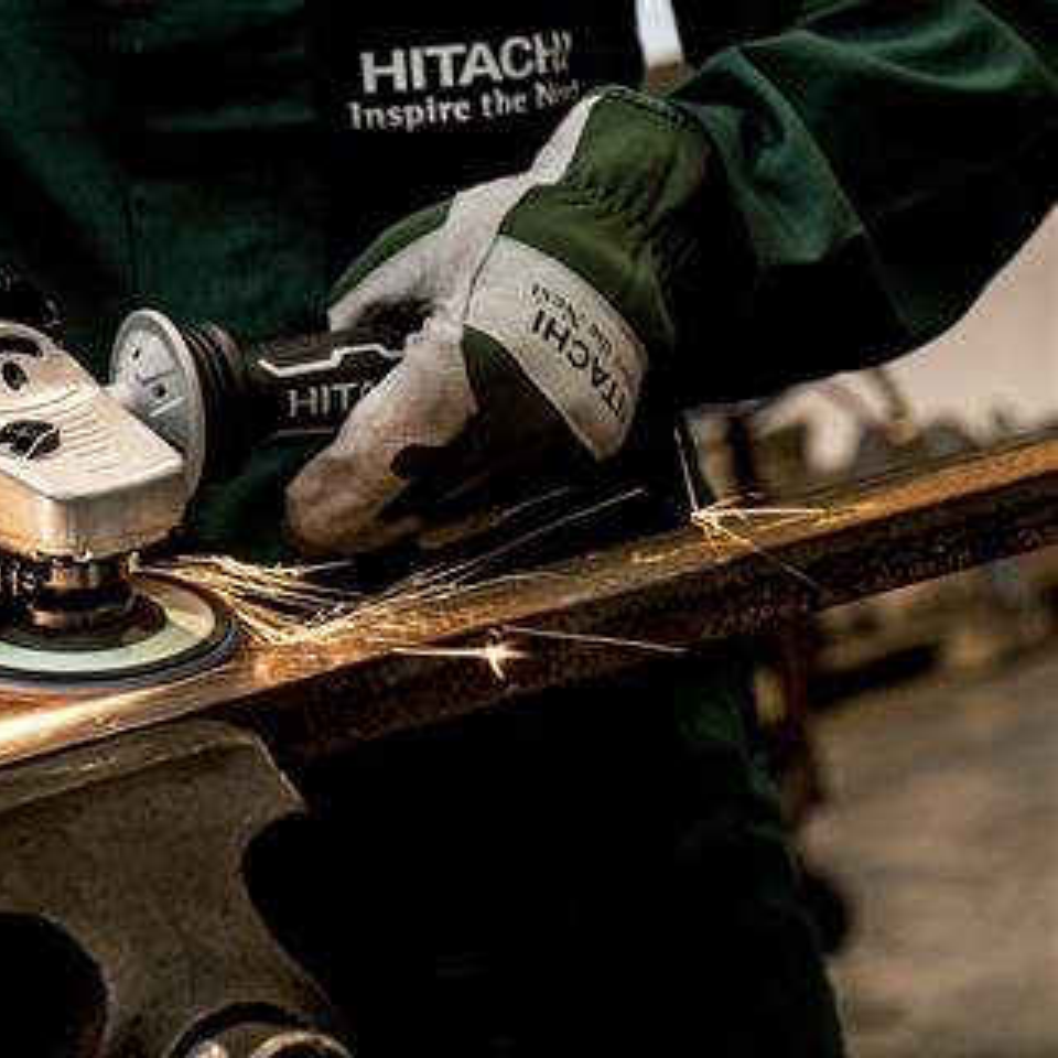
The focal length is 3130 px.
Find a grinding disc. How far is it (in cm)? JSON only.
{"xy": [81, 652], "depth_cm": 110.5}
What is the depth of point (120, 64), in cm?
129.0
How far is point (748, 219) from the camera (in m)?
1.223
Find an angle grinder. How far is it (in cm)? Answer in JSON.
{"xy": [21, 461], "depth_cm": 106.2}
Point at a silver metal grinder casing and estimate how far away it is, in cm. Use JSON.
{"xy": [21, 451], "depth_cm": 106.6}
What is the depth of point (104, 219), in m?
1.317
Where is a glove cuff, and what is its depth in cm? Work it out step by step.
Pixel: (623, 203)
Edge pixels: (610, 90), (652, 355)
Size in pixels = √((652 - 610)² + (355 - 90)²) = 268 px
True size ≈ 10.4 cm
Distance = focal length × true size / size in pixels = 3130 × 10.4 / 268 = 121.5 cm
